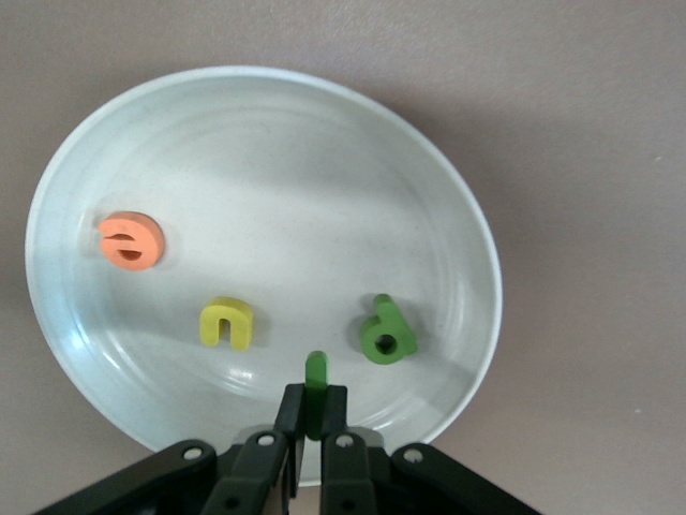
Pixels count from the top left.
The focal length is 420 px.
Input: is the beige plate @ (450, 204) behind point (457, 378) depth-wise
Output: No
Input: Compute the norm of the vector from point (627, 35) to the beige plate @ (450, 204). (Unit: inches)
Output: 3.4in
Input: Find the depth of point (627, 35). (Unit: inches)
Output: 5.9in
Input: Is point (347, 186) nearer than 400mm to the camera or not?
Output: Yes
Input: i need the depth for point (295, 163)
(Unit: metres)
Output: 0.170m
